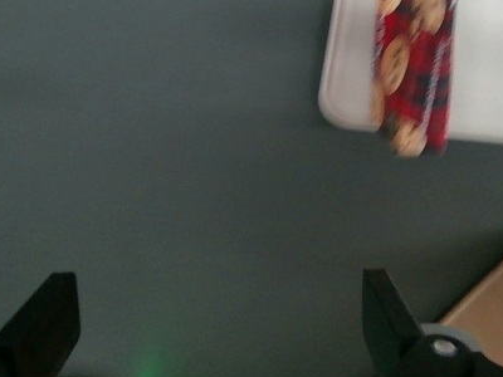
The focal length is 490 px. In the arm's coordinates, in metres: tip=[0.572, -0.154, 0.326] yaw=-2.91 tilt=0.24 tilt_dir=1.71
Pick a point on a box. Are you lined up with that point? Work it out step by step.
Box: at (423, 23)
Going straight down, the gripper lands at: (244, 41)
Gap right in the image ≈ 0.139 m
Gap up in the image ≈ 0.031 m
Image right, in the arm's axes = (cos(yaw), sin(yaw)) = (cos(-2.91), sin(-2.91)) = (-0.973, -0.230)
Image up, in the arm's axes = (-sin(yaw), cos(yaw)) = (0.230, -0.973)
Move = gap right × image right + gap up × image up = 0.139 × (-0.973, -0.230) + 0.031 × (0.230, -0.973) = (-0.128, -0.062) m
New position = tip + move = (0.572, -0.154) + (-0.128, -0.062) = (0.444, -0.216) m
Distance to move = √((-0.128)² + (-0.062)²) = 0.142 m
Lined up (within 0.02 m)? 0.142 ≥ 0.02, so no
